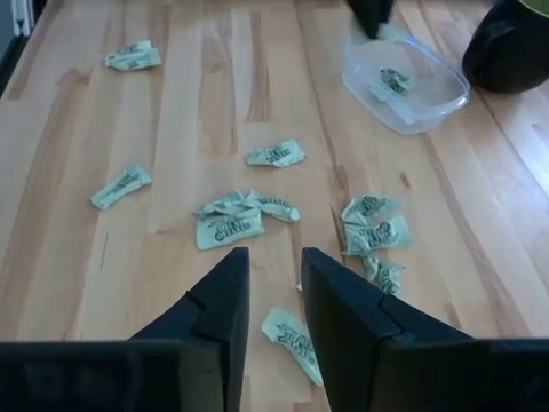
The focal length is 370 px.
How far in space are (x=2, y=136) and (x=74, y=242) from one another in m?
0.166

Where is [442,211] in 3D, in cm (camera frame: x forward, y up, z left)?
(37.8, -0.5, -16.4)

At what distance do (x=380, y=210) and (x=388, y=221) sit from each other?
0.014 metres

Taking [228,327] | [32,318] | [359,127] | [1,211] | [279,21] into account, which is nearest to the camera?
[228,327]

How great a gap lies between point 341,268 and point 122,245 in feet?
0.902

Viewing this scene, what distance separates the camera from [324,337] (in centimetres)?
8.9

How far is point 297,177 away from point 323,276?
0.299 metres

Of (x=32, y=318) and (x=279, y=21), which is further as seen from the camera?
(x=279, y=21)

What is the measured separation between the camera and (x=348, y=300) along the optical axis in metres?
0.075

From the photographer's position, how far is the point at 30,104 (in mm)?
406

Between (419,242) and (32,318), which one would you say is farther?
(419,242)

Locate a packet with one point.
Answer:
(291, 337)

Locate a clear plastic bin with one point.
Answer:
(405, 80)

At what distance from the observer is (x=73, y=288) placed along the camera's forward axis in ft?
0.970

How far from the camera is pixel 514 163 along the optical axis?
0.424 metres

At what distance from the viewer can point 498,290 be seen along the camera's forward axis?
335mm

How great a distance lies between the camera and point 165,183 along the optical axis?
0.363 metres

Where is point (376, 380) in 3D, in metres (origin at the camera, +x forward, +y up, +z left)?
(0.064, -0.029, -0.017)

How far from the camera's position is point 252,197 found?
0.355 metres
